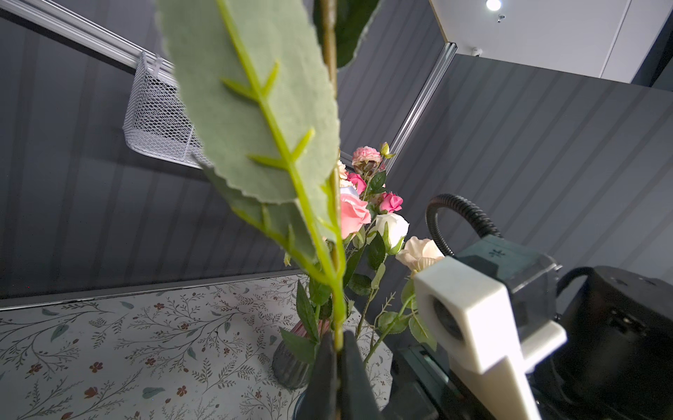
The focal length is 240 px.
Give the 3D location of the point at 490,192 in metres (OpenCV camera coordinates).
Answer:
(0.472, -0.050, 0.726)

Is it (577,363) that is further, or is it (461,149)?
(461,149)

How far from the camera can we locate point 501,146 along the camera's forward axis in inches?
28.31

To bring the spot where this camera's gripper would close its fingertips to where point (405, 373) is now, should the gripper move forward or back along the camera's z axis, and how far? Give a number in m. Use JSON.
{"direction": "forward", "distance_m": 0.051}

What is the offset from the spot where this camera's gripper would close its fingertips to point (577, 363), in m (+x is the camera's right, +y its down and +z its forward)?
(0.134, 0.029, 0.036)

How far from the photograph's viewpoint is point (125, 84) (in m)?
0.390

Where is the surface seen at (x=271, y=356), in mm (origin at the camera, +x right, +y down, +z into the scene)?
(-160, 335, 576)

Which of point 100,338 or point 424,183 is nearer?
point 100,338

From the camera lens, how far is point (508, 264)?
91 mm

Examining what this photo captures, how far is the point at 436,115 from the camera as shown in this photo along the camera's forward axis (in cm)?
85.7

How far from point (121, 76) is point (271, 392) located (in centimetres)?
62.1

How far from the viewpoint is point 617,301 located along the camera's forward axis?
4.67 inches

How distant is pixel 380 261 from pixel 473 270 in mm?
267

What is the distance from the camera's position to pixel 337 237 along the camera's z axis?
0.265 feet

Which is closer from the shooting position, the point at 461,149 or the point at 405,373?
the point at 405,373

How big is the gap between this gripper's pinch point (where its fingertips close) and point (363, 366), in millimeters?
22

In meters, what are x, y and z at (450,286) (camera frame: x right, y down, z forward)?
(0.045, 0.028, 0.093)

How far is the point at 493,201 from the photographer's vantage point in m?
0.719

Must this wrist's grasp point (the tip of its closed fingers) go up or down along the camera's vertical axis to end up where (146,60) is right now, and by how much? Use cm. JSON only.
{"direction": "up", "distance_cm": 26.7}

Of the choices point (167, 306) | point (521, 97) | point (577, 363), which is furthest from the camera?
point (521, 97)

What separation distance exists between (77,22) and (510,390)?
0.568 metres

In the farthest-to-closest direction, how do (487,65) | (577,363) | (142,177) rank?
(487,65), (142,177), (577,363)

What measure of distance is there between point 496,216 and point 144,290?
3.151 feet

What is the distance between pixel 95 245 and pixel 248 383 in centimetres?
41.3

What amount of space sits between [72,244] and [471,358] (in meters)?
0.674

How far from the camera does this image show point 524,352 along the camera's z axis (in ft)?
0.299

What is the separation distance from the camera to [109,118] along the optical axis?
0.399 m
